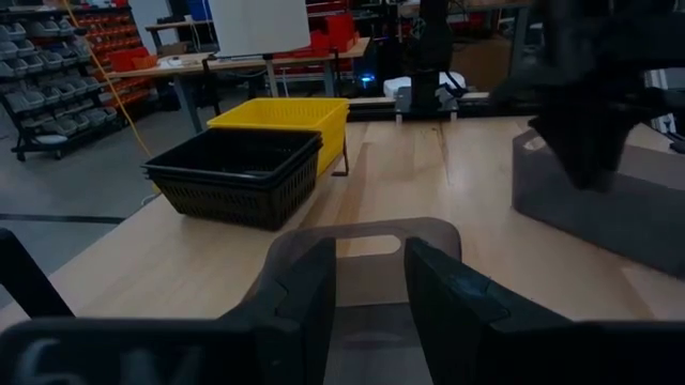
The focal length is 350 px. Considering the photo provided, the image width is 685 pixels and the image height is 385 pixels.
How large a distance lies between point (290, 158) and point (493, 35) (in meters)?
2.343

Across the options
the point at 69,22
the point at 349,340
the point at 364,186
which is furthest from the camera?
the point at 69,22

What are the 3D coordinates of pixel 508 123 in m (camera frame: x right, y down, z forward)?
(0.310, -0.137, 0.653)

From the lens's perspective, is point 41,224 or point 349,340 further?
point 41,224

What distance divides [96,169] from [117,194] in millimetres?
707

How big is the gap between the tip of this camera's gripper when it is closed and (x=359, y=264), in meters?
0.249

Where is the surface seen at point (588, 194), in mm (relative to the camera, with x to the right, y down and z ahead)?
(237, -1, 335)

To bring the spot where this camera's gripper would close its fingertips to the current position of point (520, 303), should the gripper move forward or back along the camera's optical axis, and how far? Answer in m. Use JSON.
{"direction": "back", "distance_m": 0.044}

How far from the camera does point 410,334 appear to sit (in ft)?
0.918

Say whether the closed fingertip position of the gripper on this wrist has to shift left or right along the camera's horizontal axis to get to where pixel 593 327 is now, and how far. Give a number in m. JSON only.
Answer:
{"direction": "right", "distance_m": 0.018}

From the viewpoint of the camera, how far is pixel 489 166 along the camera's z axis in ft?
1.685

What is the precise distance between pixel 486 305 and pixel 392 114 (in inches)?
27.69

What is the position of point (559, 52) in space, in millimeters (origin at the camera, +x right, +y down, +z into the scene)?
(192, -128, 308)

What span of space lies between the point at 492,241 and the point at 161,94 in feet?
16.574

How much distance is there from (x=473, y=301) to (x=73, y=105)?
465.8cm

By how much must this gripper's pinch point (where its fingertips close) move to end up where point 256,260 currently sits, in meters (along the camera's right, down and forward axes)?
(-0.088, 0.038, 0.195)

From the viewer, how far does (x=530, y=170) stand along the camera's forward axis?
14.82 inches

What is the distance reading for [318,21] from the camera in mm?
2215

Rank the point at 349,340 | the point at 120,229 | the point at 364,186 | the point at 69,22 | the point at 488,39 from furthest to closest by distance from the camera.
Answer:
1. the point at 69,22
2. the point at 488,39
3. the point at 364,186
4. the point at 120,229
5. the point at 349,340

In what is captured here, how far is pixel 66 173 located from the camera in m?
2.944

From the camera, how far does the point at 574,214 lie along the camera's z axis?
1.162ft

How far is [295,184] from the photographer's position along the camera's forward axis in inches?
13.54

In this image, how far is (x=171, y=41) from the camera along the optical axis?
4398 millimetres

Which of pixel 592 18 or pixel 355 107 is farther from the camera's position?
pixel 355 107

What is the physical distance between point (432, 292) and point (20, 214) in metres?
3.235

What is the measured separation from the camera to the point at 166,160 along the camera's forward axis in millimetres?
365
